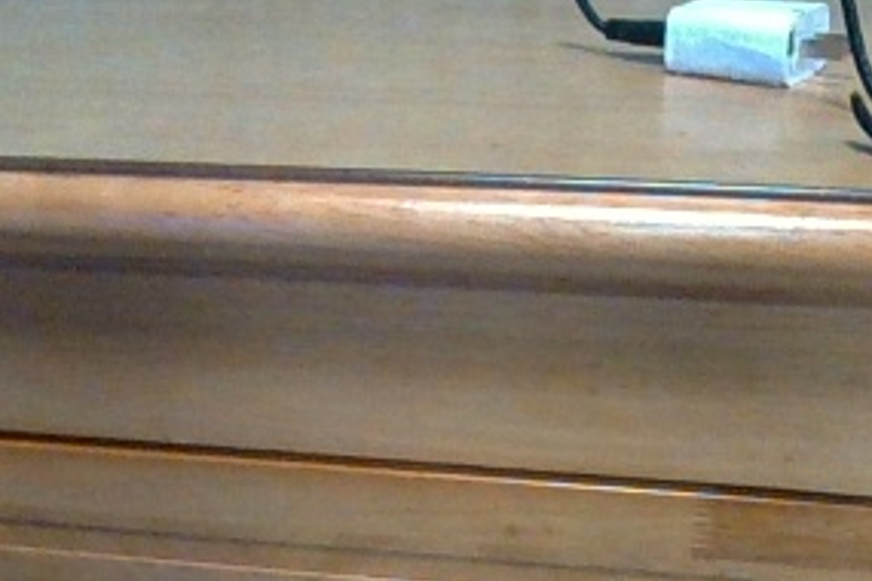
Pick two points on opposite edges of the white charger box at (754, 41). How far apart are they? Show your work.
Physical span: about 4.9 cm
Opposite edges: (666, 37), (812, 45)
Span in the image = sqrt((812 - 666)^2 + (45 - 37)^2) = 146 px
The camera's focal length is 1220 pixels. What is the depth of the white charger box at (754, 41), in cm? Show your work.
Distance = focal length * physical span / span in the image = 1220 * 4.9 / 146 = 40.9 cm
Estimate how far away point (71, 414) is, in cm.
38.2
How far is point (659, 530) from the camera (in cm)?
37.1
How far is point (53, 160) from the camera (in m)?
0.34
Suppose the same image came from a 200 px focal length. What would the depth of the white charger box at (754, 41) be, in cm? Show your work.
Distance = focal length * physical span / span in the image = 200 * 4.9 / 146 = 6.7 cm
